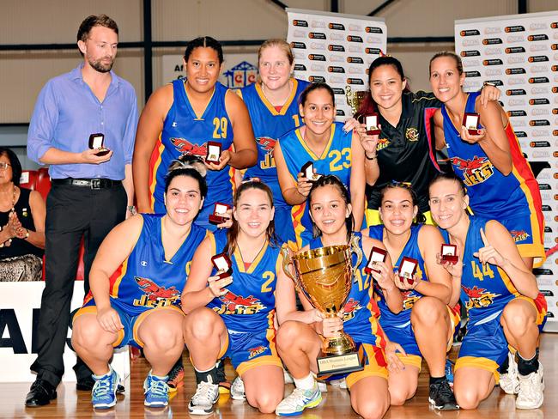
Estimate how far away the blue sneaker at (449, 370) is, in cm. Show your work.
Edge pixels: (449, 359), (449, 385)
Real span parallel to the image plane ≈ 14.7 cm
Span in pixels = 385 - 359 = 26 px
Focal length ≈ 710 px
Distance = focal length · real span / span in pixels = 710 · 14.7 / 26 = 401.4 cm
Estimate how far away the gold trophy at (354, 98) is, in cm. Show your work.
Edge pixels: (353, 89), (353, 114)
Real span parallel to the image plane ≈ 15.7 cm
Span in pixels = 114 - 89 = 25 px
Distance = focal length · real span / span in pixels = 710 · 15.7 / 25 = 445.9 cm
